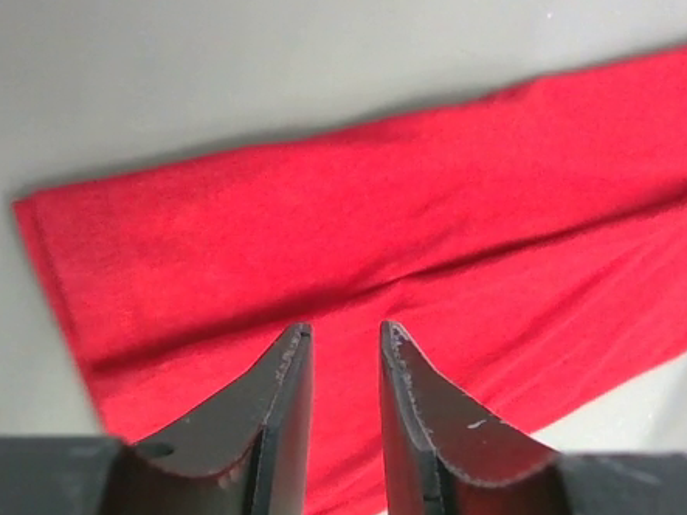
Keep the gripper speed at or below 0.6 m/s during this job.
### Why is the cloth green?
It isn't green; it's red

### Depth of the red cloth at (456, 228) from the viewer? Tell me briefly.
The red cloth at (456, 228) sits about 302 millimeters away.

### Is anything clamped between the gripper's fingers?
No, the fingers are open with nothing clamped

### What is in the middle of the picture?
A piece of cloth

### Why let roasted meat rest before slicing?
Resting helps the meat hold on to its juices when it is cut.

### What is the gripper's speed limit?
The gripper's speed limit is 0.6 m/s.

### For this photo, is the point at (374, 453) or the point at (79, 250) closer to the camera? Tell me briefly.
That would be the point at (79, 250).

### what is distance of the point at (585, 112) to the camera
Tell me briefly.
I'd say 316 millimeters.

